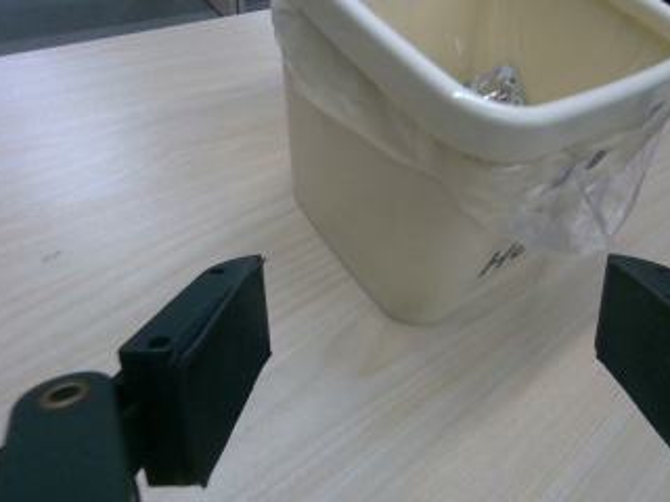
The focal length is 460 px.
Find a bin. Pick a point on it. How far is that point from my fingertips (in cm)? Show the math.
Where the fingertips would meet: at (438, 281), depth ≈ 11.4 cm
Bin: at (453, 183), depth ≈ 16.1 cm
Ahead = object depth − fingertip depth = 16.1 − 11.4 = 4.7 cm
Right of the fingertips ≈ 0.9 cm
Down from the fingertips ≈ -3.2 cm
Straight-line distance = √(ahead² + right² + down²) = √(4.7² + 0.9² + (-3.2)²) = 5.8 cm
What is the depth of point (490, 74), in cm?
29.9
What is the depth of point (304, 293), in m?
0.258
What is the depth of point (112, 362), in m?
0.216
